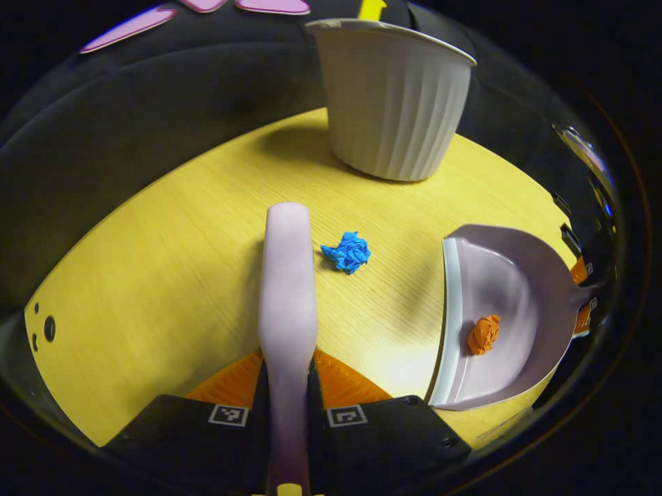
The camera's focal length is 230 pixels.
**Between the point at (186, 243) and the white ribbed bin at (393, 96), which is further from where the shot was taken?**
Given the white ribbed bin at (393, 96) and the point at (186, 243), the farther one from the lens is the point at (186, 243).

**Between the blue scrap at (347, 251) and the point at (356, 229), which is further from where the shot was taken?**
Given the point at (356, 229) and the blue scrap at (347, 251), the farther one from the lens is the point at (356, 229).

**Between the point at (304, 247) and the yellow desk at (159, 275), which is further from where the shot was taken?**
Given the yellow desk at (159, 275) and the point at (304, 247), the farther one from the lens is the yellow desk at (159, 275).

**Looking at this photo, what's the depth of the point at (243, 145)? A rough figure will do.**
Looking through the camera, the point at (243, 145) is about 31 cm away.

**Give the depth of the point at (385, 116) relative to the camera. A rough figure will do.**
Measured from the camera, the point at (385, 116) is 18 cm away.

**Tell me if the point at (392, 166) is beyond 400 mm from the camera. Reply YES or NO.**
NO

